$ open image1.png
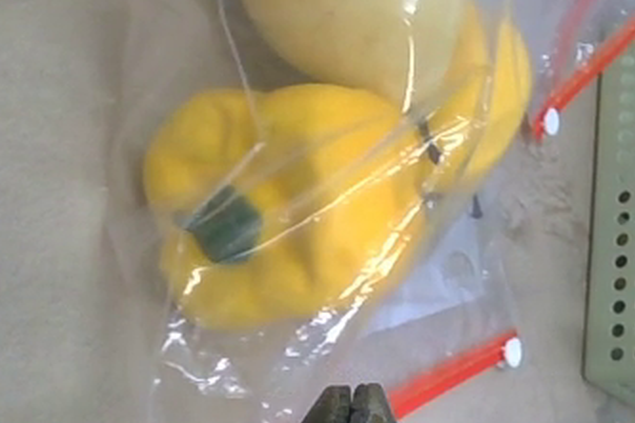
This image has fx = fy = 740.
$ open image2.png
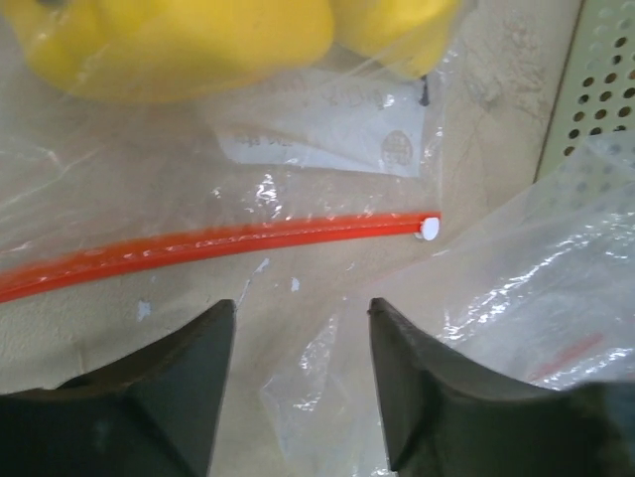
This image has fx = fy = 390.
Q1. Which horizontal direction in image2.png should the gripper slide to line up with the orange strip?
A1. Left.

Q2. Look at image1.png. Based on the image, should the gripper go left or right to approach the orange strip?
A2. Right.

